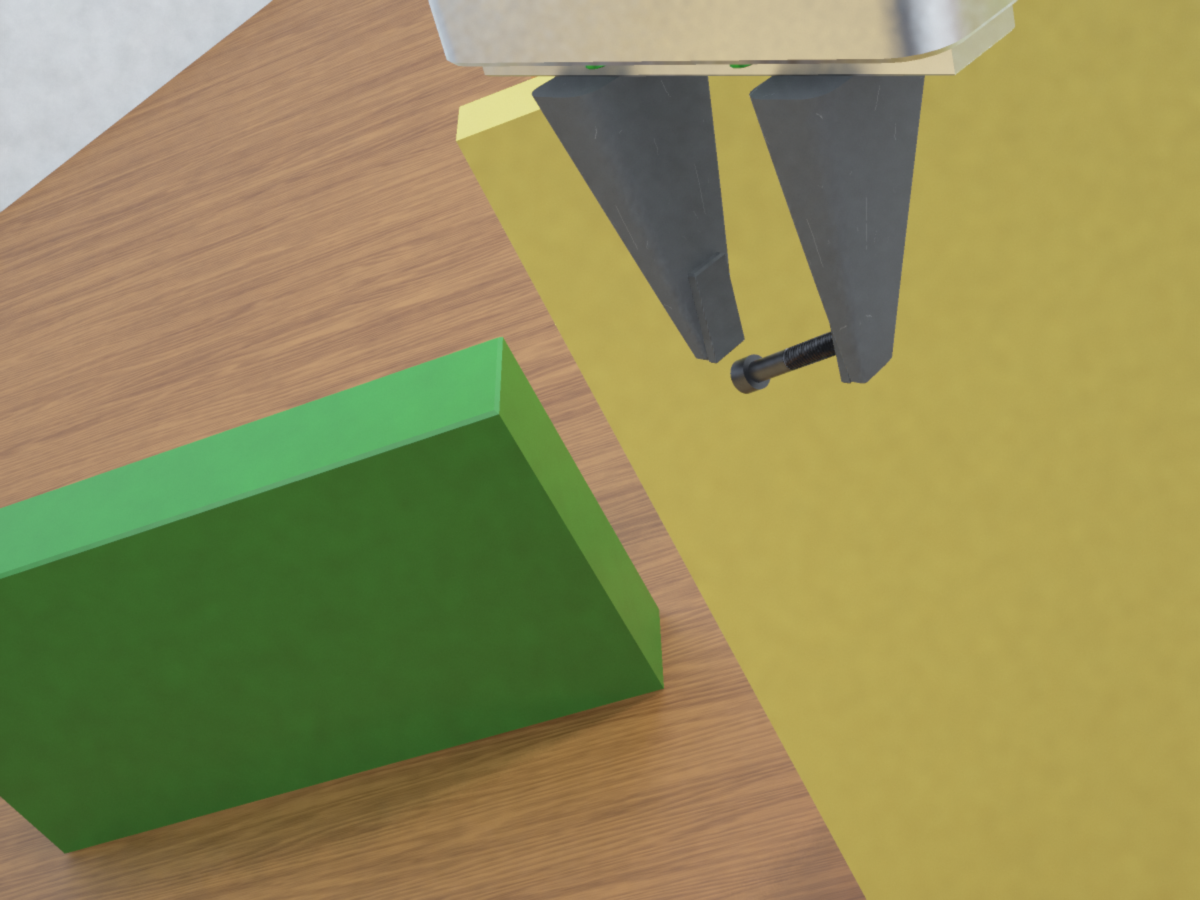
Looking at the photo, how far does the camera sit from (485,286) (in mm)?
2691

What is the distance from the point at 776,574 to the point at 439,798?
55.23 inches

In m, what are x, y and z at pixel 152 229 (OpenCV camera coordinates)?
(-0.973, -0.480, 3.386)

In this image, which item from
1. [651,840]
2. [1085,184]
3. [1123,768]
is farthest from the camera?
[651,840]

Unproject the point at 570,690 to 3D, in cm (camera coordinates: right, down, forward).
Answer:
(-3.6, 29.1, 188.2)

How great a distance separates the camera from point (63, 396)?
3.008 meters

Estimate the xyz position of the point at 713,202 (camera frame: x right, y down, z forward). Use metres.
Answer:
(0.024, -0.052, 0.325)

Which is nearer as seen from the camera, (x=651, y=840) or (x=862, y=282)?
(x=862, y=282)

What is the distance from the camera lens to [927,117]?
1.485 feet

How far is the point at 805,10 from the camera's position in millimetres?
249

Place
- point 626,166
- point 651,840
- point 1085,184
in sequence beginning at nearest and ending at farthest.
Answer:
point 626,166
point 1085,184
point 651,840

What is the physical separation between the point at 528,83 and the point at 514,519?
4.072 feet

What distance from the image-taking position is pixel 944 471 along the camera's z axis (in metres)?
0.546

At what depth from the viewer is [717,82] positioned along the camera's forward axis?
1.457ft

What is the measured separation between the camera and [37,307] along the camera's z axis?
10.944 ft

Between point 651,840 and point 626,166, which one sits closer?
point 626,166

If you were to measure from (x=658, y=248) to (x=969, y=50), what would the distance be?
0.083 m

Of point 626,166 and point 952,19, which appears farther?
point 626,166

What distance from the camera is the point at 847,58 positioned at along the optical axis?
0.249 m

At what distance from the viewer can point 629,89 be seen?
0.986ft

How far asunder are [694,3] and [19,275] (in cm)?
350.0

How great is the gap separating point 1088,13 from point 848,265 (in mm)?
193

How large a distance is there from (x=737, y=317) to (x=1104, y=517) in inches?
11.02
